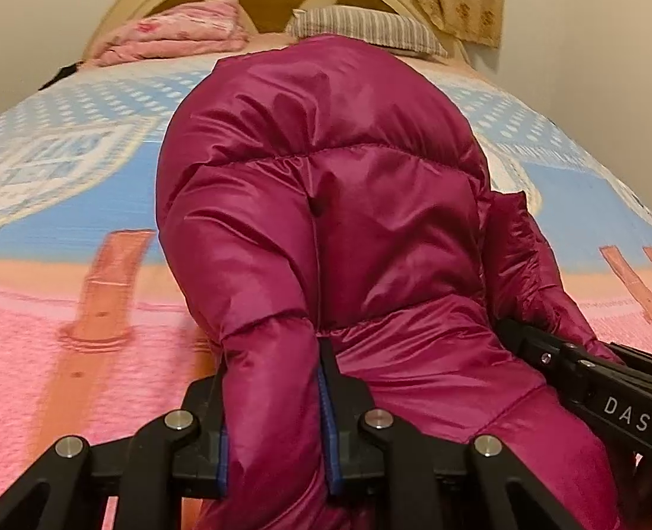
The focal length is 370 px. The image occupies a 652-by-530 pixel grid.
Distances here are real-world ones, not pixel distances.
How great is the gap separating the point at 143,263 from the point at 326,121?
21.9 cm

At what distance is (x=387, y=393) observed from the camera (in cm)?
11.0

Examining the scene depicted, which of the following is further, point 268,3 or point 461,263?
point 268,3

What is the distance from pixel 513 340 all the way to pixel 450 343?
50 mm

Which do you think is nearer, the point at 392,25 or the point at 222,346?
the point at 222,346

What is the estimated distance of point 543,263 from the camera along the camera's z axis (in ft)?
0.575

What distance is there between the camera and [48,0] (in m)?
1.074

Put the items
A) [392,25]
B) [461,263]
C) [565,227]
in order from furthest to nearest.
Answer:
[392,25]
[565,227]
[461,263]

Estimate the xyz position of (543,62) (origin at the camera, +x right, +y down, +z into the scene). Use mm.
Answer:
(1221, -1050, 1499)

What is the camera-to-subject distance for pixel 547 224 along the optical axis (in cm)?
39.5

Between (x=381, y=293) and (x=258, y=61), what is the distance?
104 mm

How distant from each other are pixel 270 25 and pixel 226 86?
1582mm

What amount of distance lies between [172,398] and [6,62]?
213.5 centimetres

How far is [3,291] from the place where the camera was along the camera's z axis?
0.227 meters

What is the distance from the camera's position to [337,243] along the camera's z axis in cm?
12.5

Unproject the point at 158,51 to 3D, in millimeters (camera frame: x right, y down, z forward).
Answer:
(-533, -711, 973)

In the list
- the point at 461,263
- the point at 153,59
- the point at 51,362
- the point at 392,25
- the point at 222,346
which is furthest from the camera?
the point at 392,25

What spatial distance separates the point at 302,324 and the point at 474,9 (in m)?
1.835

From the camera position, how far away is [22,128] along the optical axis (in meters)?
0.528

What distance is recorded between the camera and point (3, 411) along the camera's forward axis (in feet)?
0.508

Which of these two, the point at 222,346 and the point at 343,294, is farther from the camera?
the point at 343,294

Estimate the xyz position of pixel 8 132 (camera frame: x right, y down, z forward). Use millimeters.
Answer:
(-656, -280, 516)

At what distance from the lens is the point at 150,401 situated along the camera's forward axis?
0.624 feet
